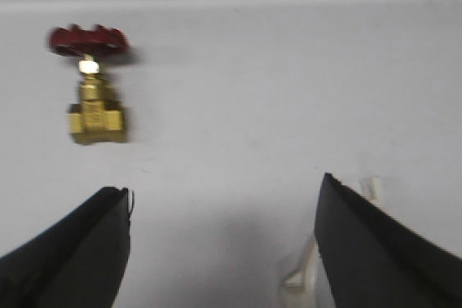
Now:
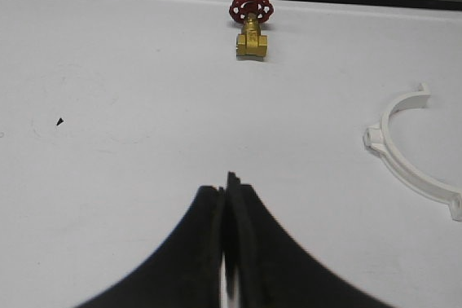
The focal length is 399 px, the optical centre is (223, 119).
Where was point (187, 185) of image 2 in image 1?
out of view
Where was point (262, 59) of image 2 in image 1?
[122, 139]
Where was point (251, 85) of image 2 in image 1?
hidden
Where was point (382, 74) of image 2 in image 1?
[318, 141]
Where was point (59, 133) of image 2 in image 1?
out of view
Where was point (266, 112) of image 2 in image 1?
hidden
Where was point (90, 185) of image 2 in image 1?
out of view
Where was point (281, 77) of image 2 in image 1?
[154, 173]
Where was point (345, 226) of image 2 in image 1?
out of view
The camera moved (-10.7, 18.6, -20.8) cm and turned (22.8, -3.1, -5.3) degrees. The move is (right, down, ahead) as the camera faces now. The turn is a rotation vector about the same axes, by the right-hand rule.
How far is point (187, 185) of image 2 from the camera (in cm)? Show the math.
In image 1: out of view, so can't triangulate
Depth ≈ 35.3 cm
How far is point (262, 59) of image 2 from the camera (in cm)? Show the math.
In image 1: (122, 139)
Lens distortion: small
Without the rotation = (122, 139) rotated by (-22.8, 3.1, 5.3) degrees = (126, 299)
Parallax in y = 299 − 59 = 240 px
Pixels from centre = 299 − 119 = 180 px
Depth = (focal length × move down − pixels from centre × move ahead) ÷ parallax = (399 × 18.6 − 180 × (-20.8)) ÷ 240 = (7421.4 − (-3744)) ÷ 240 = 11165.4 ÷ 240 = 46.5 cm
